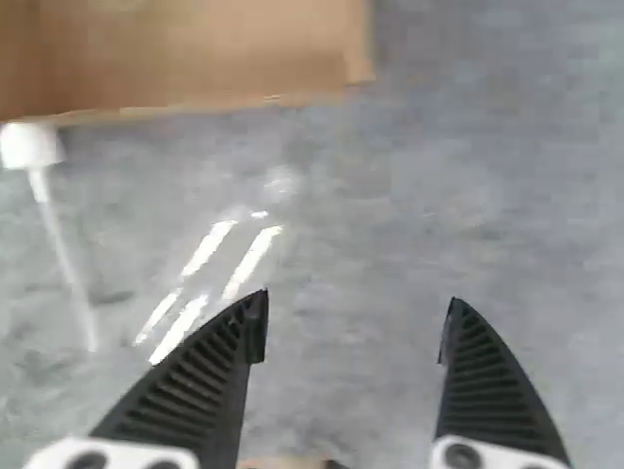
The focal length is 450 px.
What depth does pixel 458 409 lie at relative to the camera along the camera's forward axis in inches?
3.50

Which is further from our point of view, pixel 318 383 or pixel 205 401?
pixel 318 383

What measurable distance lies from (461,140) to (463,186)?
23 mm

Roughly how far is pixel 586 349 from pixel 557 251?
2.36 inches

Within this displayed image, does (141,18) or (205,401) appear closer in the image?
(205,401)

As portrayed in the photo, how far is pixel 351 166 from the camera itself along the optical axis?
0.23 meters

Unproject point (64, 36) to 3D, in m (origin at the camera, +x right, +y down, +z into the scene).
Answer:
(-0.132, -0.105, 0.243)

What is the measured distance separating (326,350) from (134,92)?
0.18 m

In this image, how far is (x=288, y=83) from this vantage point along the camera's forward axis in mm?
233

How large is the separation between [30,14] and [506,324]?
303 mm

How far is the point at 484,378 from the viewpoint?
9.6 centimetres

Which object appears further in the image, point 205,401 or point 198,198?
point 198,198

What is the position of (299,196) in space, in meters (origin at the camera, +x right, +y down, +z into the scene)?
(-0.007, -0.020, 0.236)

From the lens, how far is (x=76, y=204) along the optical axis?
250mm

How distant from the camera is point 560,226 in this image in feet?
0.76

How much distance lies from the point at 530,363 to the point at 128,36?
0.923 ft

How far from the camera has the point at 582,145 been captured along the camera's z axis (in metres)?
0.22

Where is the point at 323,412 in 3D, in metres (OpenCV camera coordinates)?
(0.007, 0.103, 0.261)

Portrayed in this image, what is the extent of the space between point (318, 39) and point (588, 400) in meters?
0.25

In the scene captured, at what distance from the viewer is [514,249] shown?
0.775 ft

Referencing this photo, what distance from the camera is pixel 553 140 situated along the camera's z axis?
22.4cm
